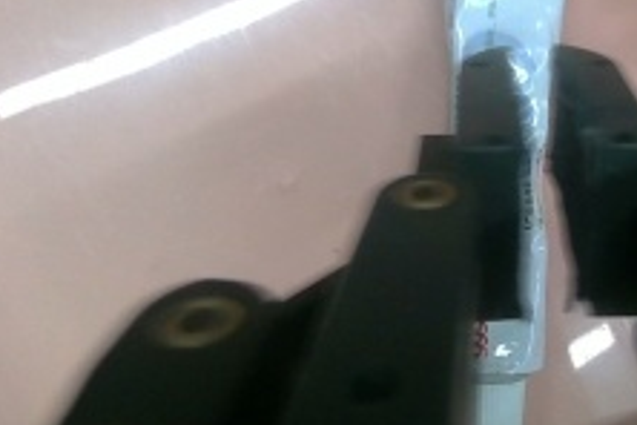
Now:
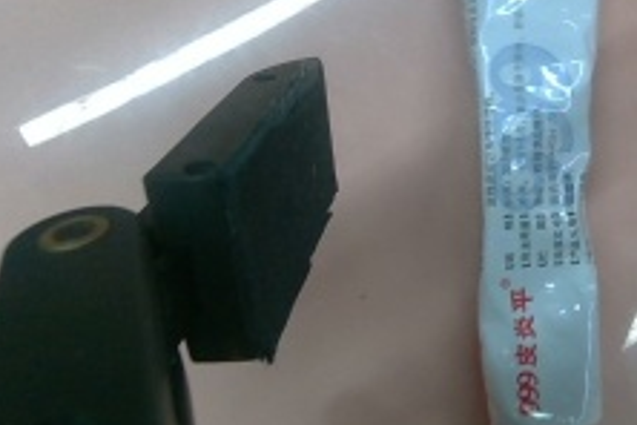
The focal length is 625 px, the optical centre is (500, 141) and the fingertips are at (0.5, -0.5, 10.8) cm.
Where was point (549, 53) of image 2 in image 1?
[517, 40]
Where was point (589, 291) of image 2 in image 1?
[539, 252]
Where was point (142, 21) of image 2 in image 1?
out of view
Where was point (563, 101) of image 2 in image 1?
[527, 84]
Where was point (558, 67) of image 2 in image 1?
[524, 54]
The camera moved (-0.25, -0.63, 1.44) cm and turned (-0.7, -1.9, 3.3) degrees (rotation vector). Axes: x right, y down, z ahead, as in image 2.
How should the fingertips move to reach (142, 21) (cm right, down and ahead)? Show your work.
Same point in image 1: out of view, so can't triangulate
Estimated depth ≈ 12.8 cm
Right of the camera = (x - centre x) · depth / focal length = (142 - 500) · 12.8 / 625 = -7.3 cm
Down from the camera = (y - centre y) · depth / focal length = (21 - 141) · 12.8 / 625 = -2.5 cm
Offset = (right, down, depth) - fingertips = (-7.3, -2.5, 12.8) - (0.5, -0.5, 10.8) = (-7.8, -2.0, 2.0) cm
Between the fingers? no
